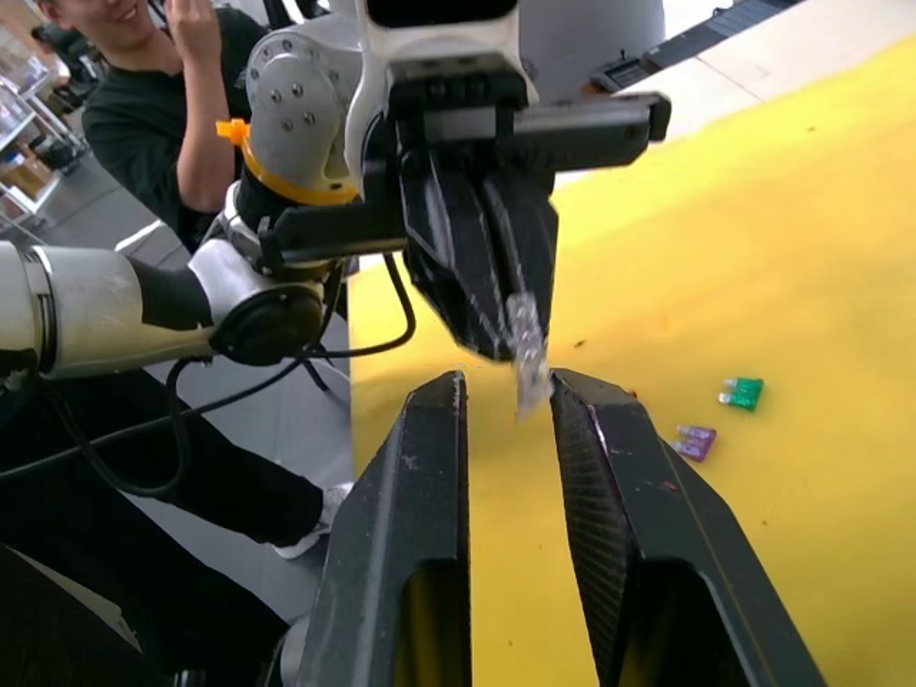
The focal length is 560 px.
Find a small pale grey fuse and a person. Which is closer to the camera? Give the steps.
Small pale grey fuse: pixel (527, 351), depth ≈ 9.6 cm
Person: pixel (143, 86), depth ≈ 96.0 cm
Depths: 9.6 < 96.0
Closer: small pale grey fuse
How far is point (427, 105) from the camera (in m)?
0.141
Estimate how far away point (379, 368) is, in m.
0.417
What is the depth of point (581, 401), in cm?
7.9
